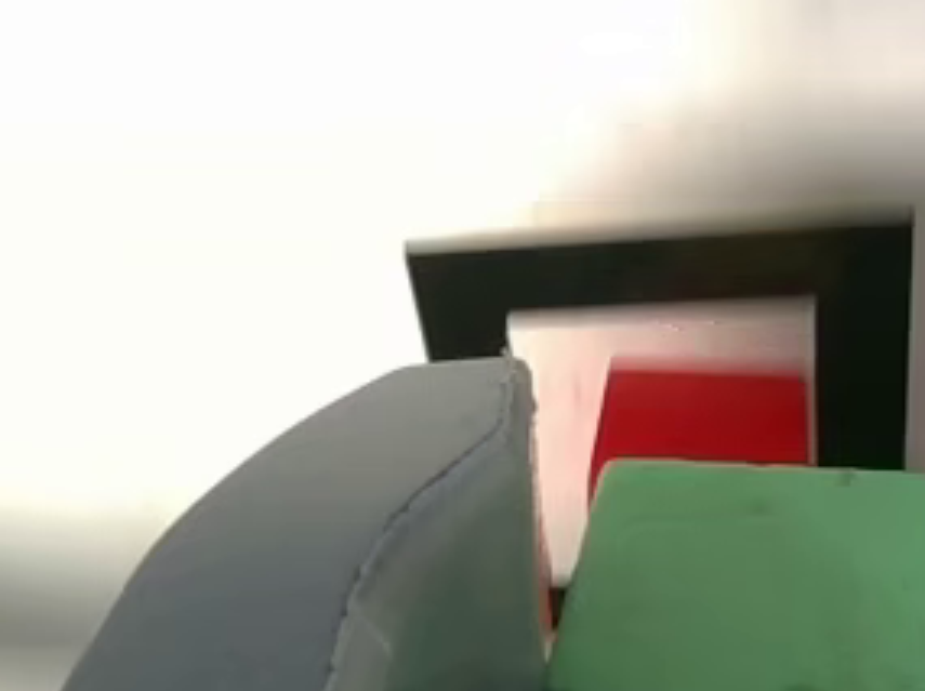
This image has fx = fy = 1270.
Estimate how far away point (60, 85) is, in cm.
24.1
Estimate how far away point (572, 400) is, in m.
0.267
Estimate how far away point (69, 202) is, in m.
0.256
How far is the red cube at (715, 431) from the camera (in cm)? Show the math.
Actual span: about 4.0 cm
Edge pixels: (598, 431), (809, 431)
Span in pixels = 809 - 598 = 211 px
Distance = focal length * actual span / span in pixels = 1270 * 4.0 / 211 = 24.1 cm
